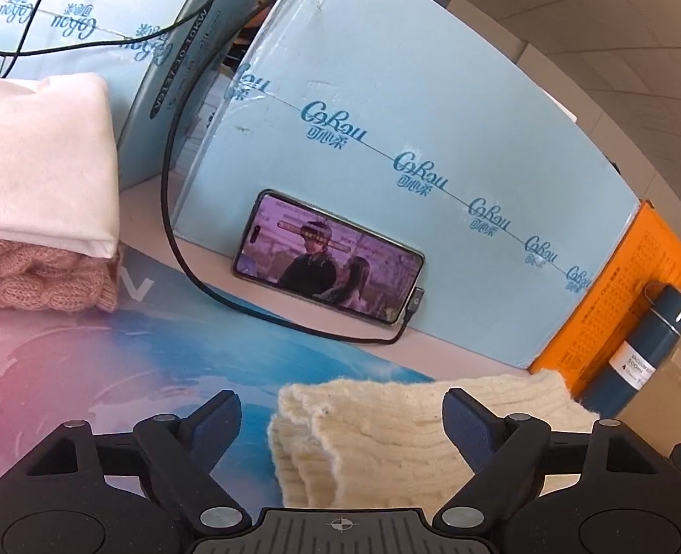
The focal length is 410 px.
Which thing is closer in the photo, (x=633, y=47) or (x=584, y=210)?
(x=584, y=210)

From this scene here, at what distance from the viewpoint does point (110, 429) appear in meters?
0.14

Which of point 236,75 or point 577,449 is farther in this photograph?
point 236,75

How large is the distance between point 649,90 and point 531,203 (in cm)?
364.4

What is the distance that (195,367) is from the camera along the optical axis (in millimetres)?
210

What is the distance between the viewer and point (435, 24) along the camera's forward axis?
0.959ft

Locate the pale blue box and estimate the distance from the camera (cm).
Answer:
(397, 136), 33.0 cm

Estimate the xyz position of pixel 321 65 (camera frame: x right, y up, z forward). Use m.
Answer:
(-0.015, 0.166, 0.292)

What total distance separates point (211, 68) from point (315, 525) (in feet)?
1.52

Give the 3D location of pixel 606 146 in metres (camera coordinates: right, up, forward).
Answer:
(3.012, 1.518, 3.793)

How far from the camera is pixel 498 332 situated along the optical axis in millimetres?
462

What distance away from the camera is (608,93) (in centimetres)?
321.1

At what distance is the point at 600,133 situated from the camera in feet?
12.29

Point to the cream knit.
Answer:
(397, 436)

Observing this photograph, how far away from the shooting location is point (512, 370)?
494mm

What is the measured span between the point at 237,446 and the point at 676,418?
2.292ft

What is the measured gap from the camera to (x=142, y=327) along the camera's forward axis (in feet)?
0.70

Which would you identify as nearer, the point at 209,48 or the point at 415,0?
the point at 415,0

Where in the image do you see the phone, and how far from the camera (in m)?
(328, 263), 0.350 m

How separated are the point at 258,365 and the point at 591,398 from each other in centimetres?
48.8
